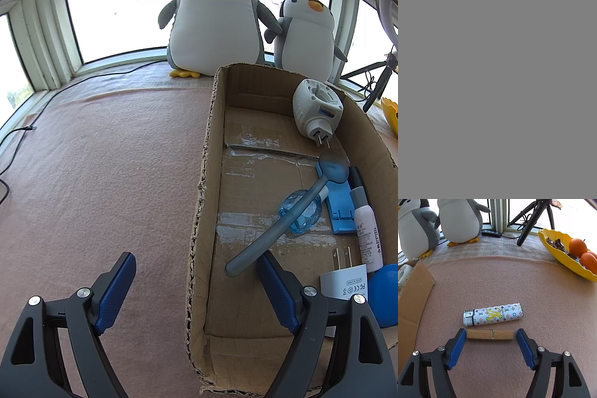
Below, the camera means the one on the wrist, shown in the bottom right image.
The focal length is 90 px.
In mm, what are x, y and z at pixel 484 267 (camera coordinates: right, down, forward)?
(-24, -62, 179)

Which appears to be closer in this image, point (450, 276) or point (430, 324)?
point (430, 324)

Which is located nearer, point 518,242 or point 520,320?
point 520,320

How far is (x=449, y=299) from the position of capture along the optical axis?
14.4 centimetres

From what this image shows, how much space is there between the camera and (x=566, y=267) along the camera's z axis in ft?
0.62

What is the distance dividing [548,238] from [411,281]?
1.099 feet

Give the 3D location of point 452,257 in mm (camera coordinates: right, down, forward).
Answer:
(-113, -109, 208)

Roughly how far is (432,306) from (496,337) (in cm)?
12.3

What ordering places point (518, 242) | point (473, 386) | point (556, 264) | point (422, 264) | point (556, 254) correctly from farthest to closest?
point (518, 242), point (556, 264), point (556, 254), point (422, 264), point (473, 386)

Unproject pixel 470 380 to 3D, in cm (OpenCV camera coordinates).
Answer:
(-3.4, 10.6, 8.5)

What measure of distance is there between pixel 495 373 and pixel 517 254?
9.19 inches

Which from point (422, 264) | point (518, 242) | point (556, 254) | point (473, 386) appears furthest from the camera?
point (518, 242)

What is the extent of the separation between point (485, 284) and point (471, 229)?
0.594ft

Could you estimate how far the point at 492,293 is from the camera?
149 millimetres

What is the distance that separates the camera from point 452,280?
6.48 inches

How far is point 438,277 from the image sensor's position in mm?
171

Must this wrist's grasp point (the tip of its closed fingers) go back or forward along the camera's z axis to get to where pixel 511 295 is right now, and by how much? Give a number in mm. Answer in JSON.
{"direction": "forward", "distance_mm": 20}

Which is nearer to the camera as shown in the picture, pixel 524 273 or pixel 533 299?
pixel 533 299

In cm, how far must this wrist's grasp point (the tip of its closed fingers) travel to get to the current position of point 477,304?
4.5

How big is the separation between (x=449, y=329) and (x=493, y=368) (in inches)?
3.25

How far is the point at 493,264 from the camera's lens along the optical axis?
0.598 ft

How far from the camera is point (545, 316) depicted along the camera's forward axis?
12.9 centimetres

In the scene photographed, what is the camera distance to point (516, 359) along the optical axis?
10.1 centimetres

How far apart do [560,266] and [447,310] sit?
10.29 inches

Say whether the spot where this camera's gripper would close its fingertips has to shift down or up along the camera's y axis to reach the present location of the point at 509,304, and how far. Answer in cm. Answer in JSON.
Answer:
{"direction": "up", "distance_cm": 3.8}

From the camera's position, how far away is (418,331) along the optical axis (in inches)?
4.48

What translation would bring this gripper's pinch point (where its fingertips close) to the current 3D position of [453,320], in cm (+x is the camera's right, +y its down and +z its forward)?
(-5.7, -1.5, 0.1)
